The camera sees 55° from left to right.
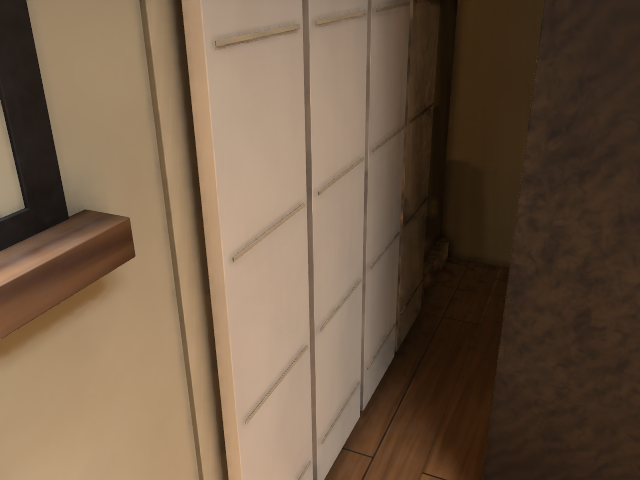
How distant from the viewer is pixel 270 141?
3.186ft

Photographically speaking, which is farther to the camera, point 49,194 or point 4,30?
point 49,194

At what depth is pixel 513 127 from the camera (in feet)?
7.69

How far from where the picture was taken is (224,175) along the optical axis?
0.86 meters

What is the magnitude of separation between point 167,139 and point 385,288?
104.2 centimetres

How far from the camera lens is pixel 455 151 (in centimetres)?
247.4

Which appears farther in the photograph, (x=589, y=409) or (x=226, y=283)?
(x=589, y=409)

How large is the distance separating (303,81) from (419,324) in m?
1.32

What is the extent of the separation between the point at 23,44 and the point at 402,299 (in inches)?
59.46

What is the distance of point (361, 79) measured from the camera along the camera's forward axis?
1300 mm

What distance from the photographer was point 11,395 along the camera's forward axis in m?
0.65

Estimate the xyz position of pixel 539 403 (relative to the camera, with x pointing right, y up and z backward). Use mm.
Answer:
(459, -342, -1279)

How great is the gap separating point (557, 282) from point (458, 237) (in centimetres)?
145.9

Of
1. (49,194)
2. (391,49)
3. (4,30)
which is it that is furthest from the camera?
(391,49)

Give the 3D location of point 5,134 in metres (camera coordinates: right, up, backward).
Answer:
(-0.307, 0.103, -0.597)

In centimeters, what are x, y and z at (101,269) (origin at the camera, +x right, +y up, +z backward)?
(-23.5, -3.2, -65.7)

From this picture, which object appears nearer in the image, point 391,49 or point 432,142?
point 391,49

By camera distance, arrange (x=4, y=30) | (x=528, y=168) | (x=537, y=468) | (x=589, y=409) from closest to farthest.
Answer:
(x=4, y=30), (x=528, y=168), (x=589, y=409), (x=537, y=468)

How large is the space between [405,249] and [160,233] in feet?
3.75

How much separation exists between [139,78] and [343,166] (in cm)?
59.4

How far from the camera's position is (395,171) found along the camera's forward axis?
1645mm

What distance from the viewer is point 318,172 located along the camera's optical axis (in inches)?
45.95

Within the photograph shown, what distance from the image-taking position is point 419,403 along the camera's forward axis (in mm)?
1788
